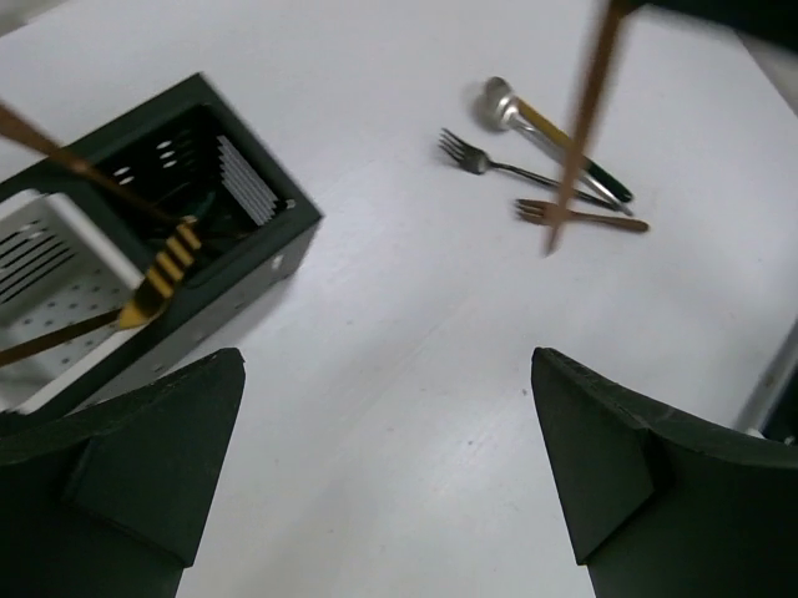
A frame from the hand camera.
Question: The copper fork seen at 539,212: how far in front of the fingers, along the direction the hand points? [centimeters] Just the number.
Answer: 29.1

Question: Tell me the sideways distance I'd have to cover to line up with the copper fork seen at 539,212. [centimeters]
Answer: right by 14.1

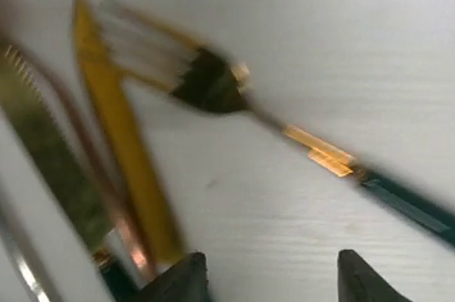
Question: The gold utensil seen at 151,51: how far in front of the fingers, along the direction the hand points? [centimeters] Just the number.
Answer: 6.9

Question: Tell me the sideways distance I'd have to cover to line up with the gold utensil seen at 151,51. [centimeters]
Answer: left by 4.2

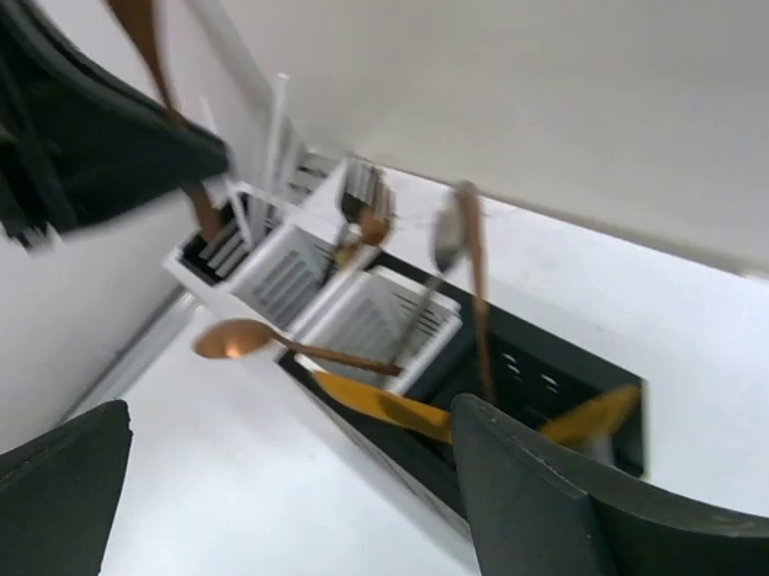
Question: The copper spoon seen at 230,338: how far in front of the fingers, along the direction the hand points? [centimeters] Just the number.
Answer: 14.6

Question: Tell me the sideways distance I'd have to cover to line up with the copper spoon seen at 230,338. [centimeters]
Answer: left by 4.3

